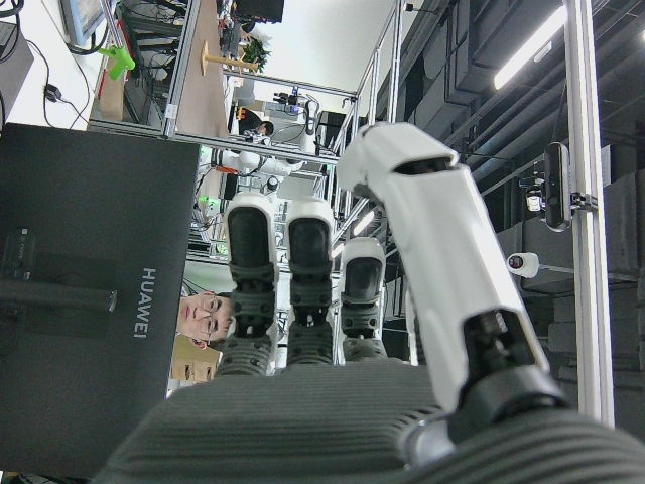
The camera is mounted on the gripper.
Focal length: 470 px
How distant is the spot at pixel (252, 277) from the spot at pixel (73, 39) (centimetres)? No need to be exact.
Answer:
The real-world distance between the spot at pixel (73, 39) and the spot at pixel (252, 277) is approximately 124 centimetres.
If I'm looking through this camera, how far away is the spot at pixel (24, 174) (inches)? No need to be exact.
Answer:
From the viewpoint of this photo, the spot at pixel (24, 174) is 29 inches away.
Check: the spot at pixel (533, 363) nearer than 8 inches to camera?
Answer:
yes
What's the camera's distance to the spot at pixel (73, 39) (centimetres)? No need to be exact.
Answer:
From the viewpoint of this photo, the spot at pixel (73, 39) is 114 centimetres away.
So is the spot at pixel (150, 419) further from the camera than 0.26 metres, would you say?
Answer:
no
